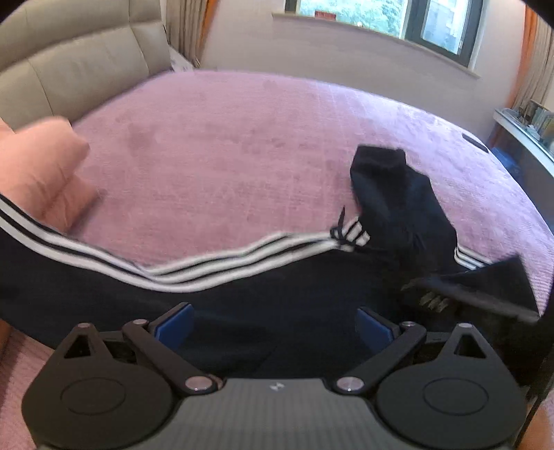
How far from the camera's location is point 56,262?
23.4cm

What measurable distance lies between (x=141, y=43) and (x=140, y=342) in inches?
55.46

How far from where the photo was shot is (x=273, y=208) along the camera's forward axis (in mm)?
426

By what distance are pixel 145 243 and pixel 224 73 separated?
43.42 inches

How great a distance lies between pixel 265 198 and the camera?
0.442 metres

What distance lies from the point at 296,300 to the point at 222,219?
0.582 ft

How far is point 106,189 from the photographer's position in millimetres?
425

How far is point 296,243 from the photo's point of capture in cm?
36.1

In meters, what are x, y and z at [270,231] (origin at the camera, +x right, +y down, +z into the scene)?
(-0.009, -0.021, 0.393)

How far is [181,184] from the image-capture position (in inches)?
17.65

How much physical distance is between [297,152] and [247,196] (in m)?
0.203

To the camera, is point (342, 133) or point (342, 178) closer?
point (342, 178)

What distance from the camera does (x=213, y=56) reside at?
1504 mm

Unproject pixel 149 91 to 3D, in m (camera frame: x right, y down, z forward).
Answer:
(-0.529, -0.642, 0.848)

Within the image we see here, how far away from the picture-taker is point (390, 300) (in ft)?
1.040

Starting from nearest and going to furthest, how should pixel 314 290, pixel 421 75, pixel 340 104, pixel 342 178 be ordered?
pixel 314 290 < pixel 342 178 < pixel 340 104 < pixel 421 75

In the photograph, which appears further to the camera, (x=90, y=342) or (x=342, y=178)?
(x=342, y=178)

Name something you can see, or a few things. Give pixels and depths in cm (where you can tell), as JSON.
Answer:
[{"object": "small pale emblem", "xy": [276, 387], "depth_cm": 6.0}, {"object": "red sign", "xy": [323, 14]}, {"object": "black hoodie", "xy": [277, 305], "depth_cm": 30.0}]
